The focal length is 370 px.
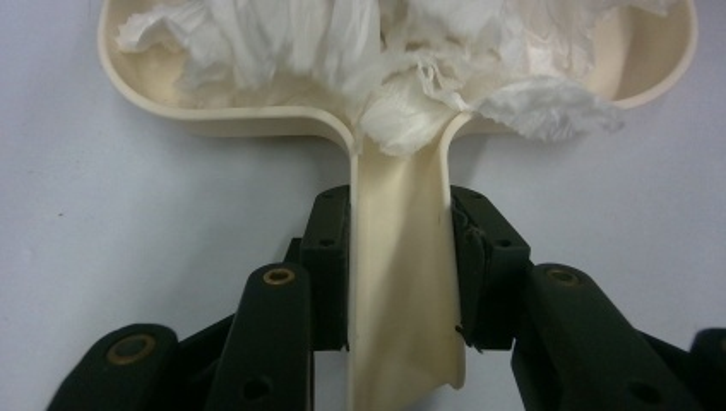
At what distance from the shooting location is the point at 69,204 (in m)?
0.126

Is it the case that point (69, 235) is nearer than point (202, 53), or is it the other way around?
point (202, 53)

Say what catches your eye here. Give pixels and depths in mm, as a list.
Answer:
- tissue (386, 52): 91 mm

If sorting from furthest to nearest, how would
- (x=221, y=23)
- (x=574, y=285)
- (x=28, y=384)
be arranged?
(x=28, y=384) → (x=221, y=23) → (x=574, y=285)

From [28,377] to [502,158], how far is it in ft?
0.556

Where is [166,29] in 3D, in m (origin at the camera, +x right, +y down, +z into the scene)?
(-0.051, -0.046, 0.097)

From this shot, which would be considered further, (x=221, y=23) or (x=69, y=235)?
(x=69, y=235)

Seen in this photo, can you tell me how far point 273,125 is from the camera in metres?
0.094

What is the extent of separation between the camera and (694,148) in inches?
5.00

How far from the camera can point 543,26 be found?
0.102 m

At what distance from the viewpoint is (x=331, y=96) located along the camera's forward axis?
91mm

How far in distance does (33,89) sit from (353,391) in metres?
0.152

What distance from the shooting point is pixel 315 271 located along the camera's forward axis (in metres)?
0.070

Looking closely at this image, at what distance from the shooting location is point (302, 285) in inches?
2.52

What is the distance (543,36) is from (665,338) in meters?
0.101

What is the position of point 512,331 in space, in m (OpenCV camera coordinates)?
(0.029, 0.024, 0.072)

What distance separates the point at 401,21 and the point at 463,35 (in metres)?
0.016

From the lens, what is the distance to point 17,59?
0.135 metres
